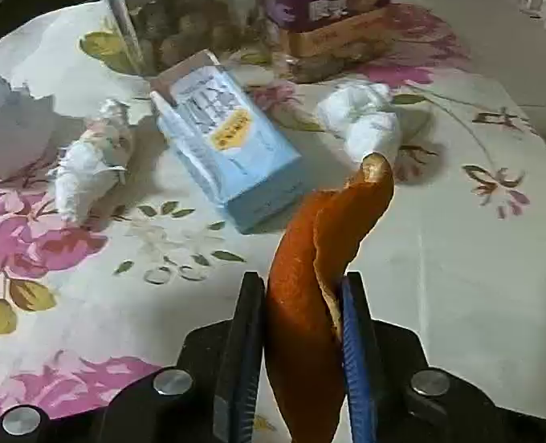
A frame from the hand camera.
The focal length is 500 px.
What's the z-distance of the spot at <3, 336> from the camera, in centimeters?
26.2 centimeters
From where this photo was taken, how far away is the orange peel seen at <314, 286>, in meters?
0.115 meters
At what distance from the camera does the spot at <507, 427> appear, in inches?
2.7 inches
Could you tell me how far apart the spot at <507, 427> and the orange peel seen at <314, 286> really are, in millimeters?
57 millimeters
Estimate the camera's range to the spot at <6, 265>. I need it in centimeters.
29.2 centimeters
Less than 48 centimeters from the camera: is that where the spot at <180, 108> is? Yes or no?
Yes
